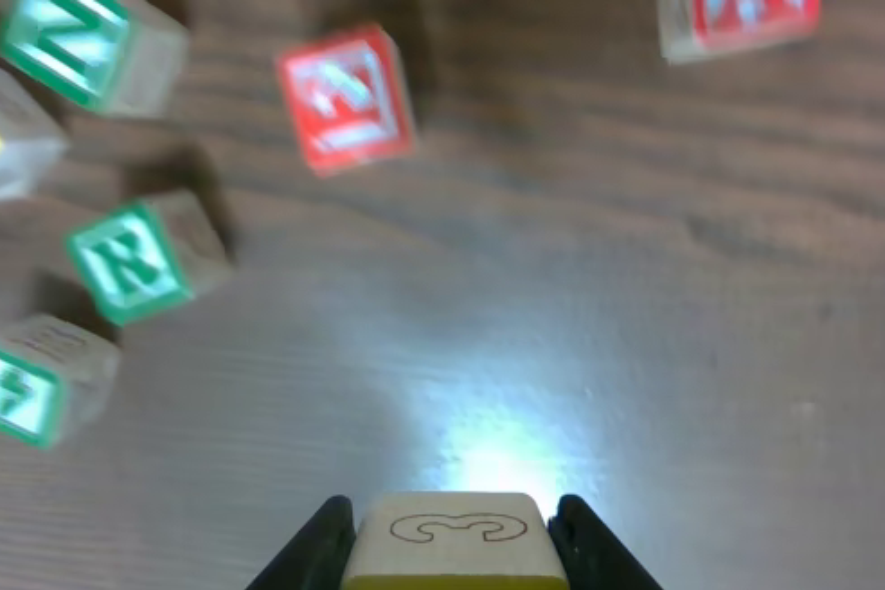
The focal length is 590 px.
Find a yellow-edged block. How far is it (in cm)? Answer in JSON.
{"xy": [454, 581], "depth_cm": 6.8}
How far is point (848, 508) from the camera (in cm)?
21.3
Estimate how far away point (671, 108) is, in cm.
17.5
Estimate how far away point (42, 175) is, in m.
0.196
